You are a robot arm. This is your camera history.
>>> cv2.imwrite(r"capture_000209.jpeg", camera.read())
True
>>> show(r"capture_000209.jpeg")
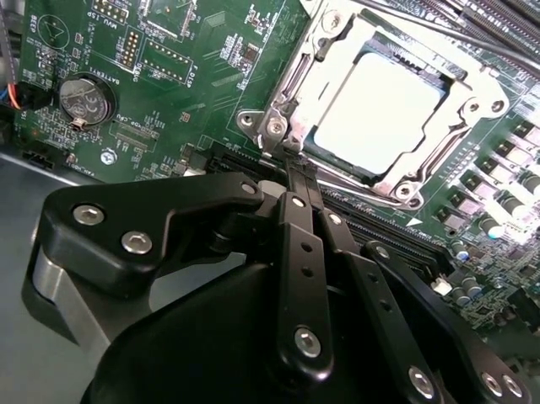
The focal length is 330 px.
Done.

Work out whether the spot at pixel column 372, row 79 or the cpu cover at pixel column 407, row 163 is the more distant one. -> the cpu cover at pixel column 407, row 163
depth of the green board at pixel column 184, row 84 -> 14.3 centimeters
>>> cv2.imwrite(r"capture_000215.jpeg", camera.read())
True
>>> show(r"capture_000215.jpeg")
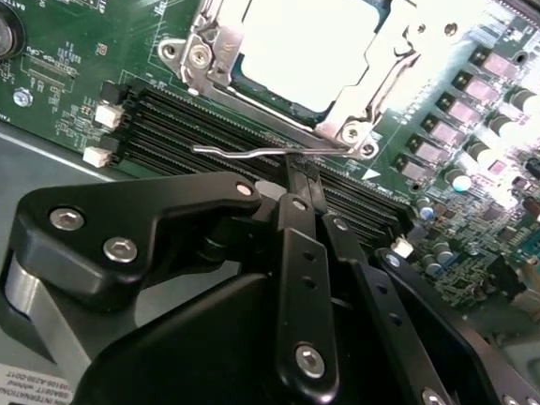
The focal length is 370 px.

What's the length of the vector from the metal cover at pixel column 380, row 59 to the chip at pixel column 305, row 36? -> 3.0 centimeters
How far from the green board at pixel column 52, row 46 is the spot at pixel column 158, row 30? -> 4.5 centimeters
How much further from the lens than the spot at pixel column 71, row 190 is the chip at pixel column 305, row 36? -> 5.8 centimeters
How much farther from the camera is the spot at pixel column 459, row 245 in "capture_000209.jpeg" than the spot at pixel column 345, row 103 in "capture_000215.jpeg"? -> 3.1 centimeters
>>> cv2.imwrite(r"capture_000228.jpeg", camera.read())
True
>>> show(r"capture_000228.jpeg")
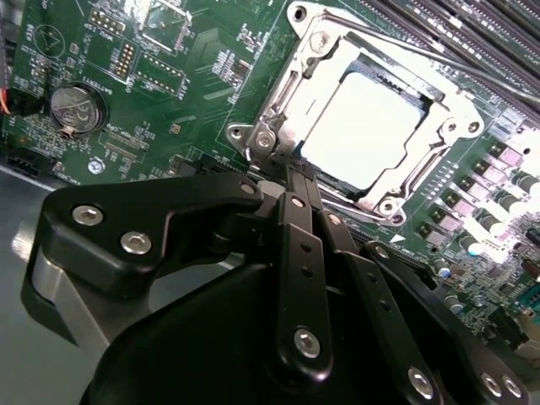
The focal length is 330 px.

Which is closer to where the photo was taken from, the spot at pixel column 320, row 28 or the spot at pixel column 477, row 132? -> the spot at pixel column 320, row 28
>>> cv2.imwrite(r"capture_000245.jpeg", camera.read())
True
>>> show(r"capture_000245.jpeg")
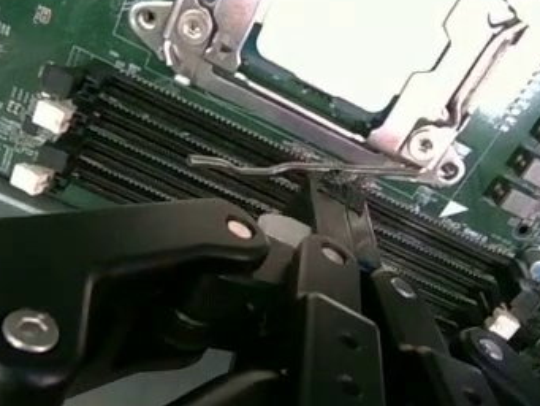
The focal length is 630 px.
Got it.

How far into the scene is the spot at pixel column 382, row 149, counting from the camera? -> 17.6 centimeters
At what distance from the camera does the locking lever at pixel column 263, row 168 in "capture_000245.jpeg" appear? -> 18.5 centimeters
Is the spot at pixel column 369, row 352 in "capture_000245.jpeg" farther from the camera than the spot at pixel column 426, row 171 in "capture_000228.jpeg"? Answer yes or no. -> no
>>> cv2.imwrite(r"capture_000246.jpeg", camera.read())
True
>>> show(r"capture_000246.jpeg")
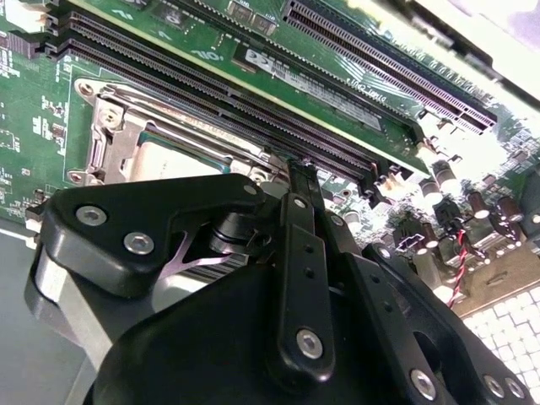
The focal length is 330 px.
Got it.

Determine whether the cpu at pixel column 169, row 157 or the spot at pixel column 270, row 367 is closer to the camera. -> the spot at pixel column 270, row 367
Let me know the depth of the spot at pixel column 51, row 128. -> 15.3 centimeters
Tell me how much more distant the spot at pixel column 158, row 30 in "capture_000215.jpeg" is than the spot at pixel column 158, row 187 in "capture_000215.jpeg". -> 5.0 centimeters
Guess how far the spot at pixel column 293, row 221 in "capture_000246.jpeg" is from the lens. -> 10.7 centimeters
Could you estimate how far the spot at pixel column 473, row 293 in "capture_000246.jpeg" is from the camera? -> 17.6 centimeters
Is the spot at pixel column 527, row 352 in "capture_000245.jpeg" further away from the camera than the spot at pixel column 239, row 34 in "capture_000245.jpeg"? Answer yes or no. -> yes
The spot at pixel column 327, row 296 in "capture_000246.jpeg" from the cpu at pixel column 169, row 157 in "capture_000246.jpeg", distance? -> 10.2 centimeters
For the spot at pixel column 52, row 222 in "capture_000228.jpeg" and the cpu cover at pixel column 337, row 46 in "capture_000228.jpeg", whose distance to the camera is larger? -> the cpu cover at pixel column 337, row 46 in "capture_000228.jpeg"
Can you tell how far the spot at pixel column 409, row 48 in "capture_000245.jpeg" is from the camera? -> 16.3 centimeters
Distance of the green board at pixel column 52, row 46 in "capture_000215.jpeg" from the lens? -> 14.9 centimeters
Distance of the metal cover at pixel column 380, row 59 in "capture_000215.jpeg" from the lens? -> 14.2 centimeters
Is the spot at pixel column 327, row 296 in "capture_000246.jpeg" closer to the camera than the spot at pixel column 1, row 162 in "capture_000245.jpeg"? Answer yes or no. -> yes
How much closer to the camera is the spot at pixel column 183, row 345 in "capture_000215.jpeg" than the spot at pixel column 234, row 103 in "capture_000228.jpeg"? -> 8.4 centimeters
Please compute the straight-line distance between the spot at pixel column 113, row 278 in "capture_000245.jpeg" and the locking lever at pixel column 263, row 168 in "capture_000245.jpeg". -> 10.2 centimeters
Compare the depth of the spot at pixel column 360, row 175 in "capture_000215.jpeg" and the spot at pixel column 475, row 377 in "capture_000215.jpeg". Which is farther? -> the spot at pixel column 360, row 175 in "capture_000215.jpeg"
